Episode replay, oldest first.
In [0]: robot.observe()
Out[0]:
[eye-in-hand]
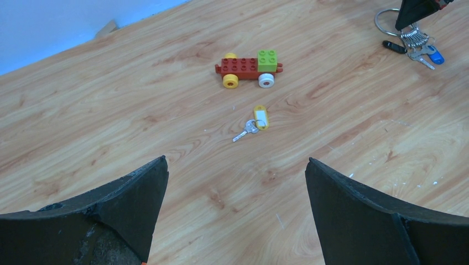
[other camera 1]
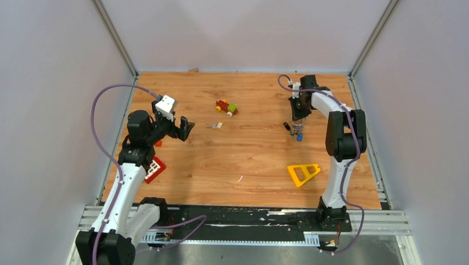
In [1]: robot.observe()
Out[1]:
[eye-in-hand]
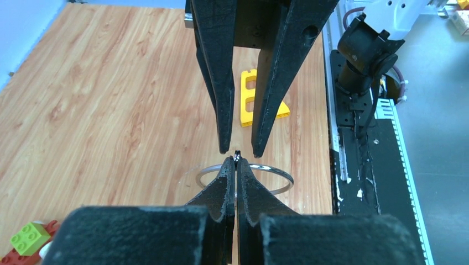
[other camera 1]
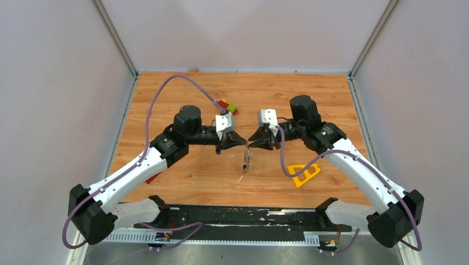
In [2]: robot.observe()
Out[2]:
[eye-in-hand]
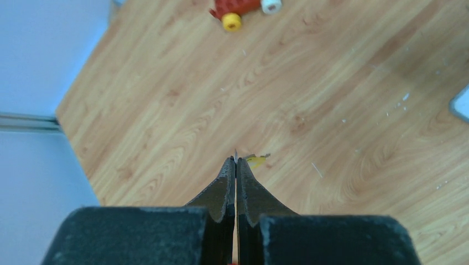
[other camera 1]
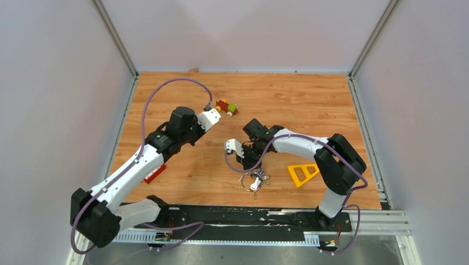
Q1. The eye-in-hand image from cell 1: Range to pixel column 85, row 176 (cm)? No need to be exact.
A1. 42 cm

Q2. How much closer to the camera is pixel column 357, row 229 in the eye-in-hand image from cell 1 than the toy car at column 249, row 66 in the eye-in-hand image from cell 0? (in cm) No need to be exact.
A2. 39 cm

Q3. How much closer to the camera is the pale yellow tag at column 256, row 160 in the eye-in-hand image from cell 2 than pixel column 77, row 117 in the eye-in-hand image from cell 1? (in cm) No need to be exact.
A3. 14 cm

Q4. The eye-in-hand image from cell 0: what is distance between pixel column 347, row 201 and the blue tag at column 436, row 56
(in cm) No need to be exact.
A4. 52 cm

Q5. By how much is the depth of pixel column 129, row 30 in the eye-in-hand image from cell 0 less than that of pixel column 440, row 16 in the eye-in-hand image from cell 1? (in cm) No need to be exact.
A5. 9 cm

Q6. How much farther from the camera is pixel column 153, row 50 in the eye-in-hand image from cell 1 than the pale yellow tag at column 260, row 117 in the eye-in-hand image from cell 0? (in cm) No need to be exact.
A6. 16 cm

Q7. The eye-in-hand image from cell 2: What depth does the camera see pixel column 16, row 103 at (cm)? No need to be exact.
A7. 53 cm

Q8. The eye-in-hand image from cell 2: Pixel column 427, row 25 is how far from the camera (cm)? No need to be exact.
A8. 26 cm

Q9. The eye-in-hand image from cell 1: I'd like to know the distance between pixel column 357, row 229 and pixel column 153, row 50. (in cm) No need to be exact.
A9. 62 cm

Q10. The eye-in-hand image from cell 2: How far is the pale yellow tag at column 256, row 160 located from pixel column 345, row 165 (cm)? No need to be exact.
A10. 12 cm

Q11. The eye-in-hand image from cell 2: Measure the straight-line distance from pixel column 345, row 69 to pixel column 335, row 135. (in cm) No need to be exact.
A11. 8 cm

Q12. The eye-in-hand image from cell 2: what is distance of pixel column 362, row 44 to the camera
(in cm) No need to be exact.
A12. 29 cm

